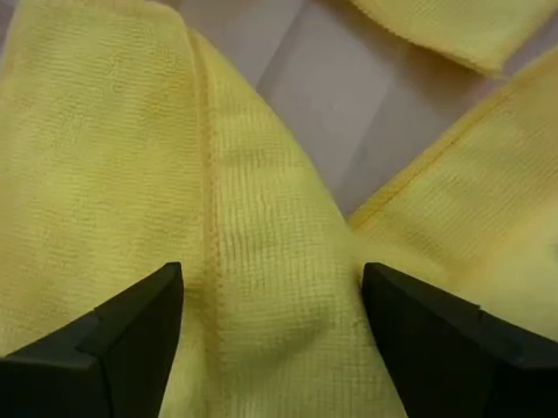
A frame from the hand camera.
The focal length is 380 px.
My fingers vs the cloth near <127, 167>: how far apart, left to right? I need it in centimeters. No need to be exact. 5 cm left
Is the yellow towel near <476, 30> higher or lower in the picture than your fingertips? higher
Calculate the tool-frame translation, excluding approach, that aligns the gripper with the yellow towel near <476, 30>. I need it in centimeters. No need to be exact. 8 cm right, 7 cm up
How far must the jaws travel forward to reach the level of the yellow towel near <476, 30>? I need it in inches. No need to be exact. 2 in
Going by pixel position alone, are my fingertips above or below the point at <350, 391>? above
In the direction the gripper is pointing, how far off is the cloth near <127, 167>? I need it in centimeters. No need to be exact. 3 cm
